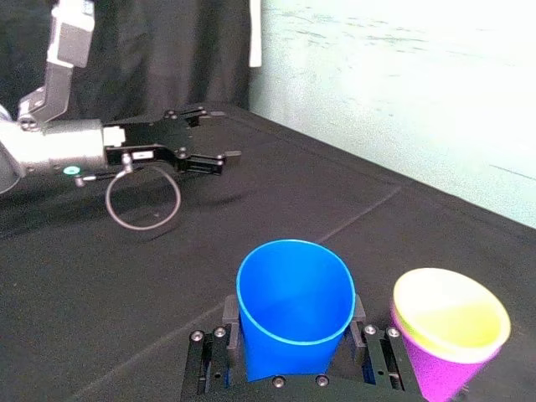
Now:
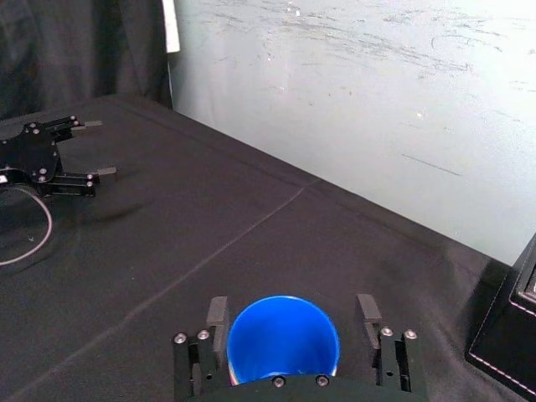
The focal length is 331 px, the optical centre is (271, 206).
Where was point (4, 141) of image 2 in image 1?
[151, 124]
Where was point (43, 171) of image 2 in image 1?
[183, 149]
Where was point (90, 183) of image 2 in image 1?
[220, 162]
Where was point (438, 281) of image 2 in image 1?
out of view
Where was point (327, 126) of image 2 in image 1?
[408, 136]
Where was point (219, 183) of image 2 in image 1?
[316, 179]
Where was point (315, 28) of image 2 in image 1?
[402, 41]
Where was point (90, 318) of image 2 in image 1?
[219, 283]
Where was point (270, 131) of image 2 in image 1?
[344, 142]
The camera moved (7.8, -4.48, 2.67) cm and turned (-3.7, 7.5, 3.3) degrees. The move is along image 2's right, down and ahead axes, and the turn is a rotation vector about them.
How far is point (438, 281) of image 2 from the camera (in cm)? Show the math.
In image 1: out of view, so can't triangulate
Depth by eye ≈ 36.1 cm
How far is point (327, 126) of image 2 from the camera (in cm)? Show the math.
In image 1: (408, 136)
Lens distortion: small
Without the rotation = (408, 136) rotated by (3.7, -7.5, -3.3) degrees = (357, 110)
Disparity in x = 357 − 327 = 30 px
Pixels from centre = 357 − 271 = 86 px
Depth = (focal length × move right − pixels from centre × move ahead) / disparity = (331 × 7.8 − 86 × 2.67) / 30 = (2581.8 − 229.62) / 30 = 2352.18 / 30 = 78.4 cm
